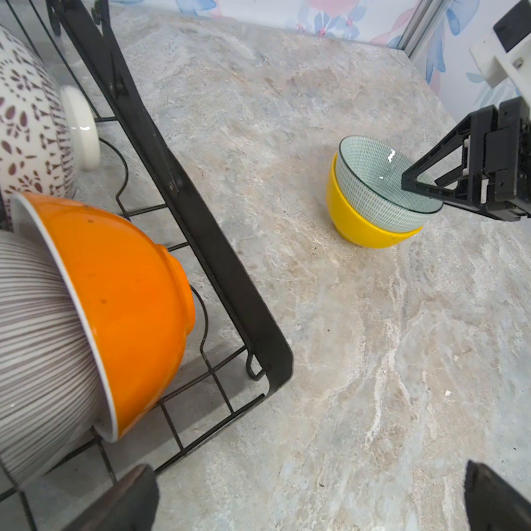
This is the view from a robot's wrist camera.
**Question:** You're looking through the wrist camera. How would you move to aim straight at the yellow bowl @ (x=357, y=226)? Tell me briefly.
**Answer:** I'd say 1.6in right and 0.2in up.

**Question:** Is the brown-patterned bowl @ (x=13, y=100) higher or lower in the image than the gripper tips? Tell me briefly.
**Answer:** The brown-patterned bowl @ (x=13, y=100) is higher in the image.

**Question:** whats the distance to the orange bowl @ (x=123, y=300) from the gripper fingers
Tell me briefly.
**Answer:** That's about 3.7in.

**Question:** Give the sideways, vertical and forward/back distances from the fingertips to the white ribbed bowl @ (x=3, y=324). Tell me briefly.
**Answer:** 4.0in left, 1.2in up and 1.1in forward from the fingertips.

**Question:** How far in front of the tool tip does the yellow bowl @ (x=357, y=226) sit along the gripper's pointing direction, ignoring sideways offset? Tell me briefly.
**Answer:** 9.1in.

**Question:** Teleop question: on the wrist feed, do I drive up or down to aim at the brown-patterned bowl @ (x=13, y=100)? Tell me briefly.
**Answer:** Should be up.

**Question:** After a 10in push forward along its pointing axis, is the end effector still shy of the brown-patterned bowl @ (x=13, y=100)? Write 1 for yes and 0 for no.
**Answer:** 0

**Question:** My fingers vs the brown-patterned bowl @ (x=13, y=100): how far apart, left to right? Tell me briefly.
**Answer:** About 5.5in left.

